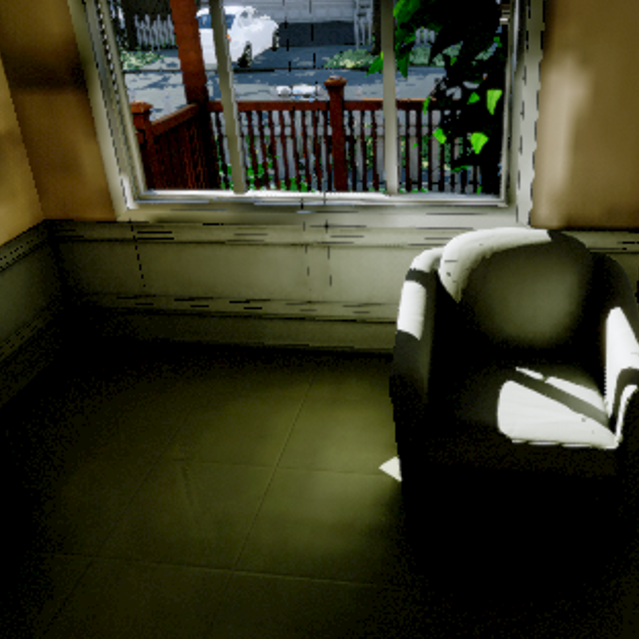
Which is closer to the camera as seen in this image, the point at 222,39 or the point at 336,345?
the point at 222,39

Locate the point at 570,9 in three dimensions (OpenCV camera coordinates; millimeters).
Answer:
(985, -1219, 2414)

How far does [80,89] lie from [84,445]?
1593mm

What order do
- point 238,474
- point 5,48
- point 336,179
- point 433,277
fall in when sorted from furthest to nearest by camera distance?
point 336,179 → point 5,48 → point 238,474 → point 433,277

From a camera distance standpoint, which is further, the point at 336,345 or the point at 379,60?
the point at 379,60

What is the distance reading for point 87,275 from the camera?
11.6 ft

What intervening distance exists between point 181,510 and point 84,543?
334mm

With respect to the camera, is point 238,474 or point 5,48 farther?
point 5,48

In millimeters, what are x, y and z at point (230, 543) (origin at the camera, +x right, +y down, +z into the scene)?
(-298, 773, 2379)

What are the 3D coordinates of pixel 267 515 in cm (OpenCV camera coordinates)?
(-18, 71, 248)

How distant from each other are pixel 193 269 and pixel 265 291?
1.24ft

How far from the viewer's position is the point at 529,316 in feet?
7.62

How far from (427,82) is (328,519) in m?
13.6

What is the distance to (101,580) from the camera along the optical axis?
2302mm

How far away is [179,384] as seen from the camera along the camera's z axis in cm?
330

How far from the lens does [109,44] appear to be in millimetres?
2940

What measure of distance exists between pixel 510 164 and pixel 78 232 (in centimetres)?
215

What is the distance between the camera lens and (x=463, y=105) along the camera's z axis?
3.64 m

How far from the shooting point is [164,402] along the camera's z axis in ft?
10.4

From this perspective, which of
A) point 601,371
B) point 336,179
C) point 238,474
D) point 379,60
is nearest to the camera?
point 601,371

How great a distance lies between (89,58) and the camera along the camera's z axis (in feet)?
9.71

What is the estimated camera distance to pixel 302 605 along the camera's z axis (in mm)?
2127

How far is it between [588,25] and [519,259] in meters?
1.00
